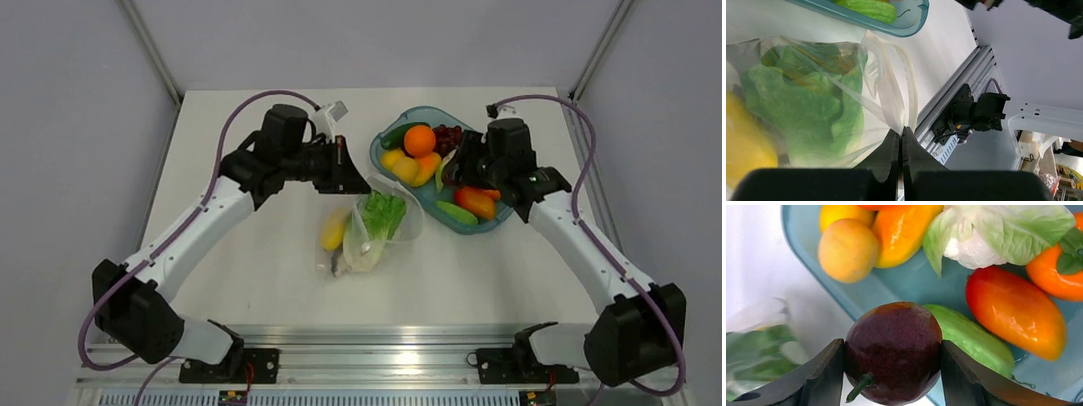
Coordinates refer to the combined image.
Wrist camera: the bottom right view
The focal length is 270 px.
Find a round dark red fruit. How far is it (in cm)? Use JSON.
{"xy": [893, 349], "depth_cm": 12.9}
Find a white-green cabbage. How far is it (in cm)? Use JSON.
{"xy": [996, 219], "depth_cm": 22.2}
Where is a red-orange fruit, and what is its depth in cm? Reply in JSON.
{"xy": [1014, 312], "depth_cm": 25.0}
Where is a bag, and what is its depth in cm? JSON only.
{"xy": [739, 353], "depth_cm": 23.1}
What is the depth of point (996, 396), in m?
0.072
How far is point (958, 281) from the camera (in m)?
0.320
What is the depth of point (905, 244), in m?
0.298
